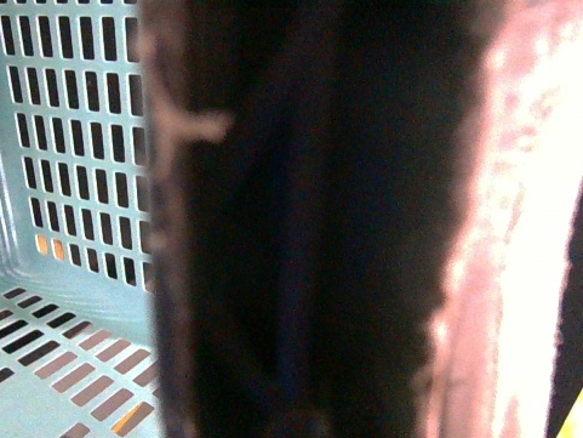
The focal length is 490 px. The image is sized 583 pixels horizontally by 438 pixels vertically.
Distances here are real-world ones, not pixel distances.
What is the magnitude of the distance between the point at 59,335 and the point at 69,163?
0.10m

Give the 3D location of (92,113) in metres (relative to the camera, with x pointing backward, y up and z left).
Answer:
(-0.266, 0.059, 0.111)

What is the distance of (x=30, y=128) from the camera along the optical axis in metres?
0.28

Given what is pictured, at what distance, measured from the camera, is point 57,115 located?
0.904 ft

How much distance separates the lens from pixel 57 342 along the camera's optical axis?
27.7 centimetres

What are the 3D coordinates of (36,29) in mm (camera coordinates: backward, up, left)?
(-259, 104, 140)

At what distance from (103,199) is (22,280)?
98 millimetres

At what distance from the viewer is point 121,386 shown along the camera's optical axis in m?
0.25

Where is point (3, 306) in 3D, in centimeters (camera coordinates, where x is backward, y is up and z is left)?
(-30.4, -5.8, 19.1)

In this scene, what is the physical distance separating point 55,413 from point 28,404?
0.02 metres

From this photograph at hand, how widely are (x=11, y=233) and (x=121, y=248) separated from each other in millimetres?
92

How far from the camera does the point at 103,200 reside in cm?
28.1

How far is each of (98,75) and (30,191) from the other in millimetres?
98

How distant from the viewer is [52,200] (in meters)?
0.30

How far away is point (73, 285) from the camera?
1.016 ft

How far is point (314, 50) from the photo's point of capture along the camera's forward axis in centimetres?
10.1

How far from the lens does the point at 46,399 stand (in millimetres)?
239
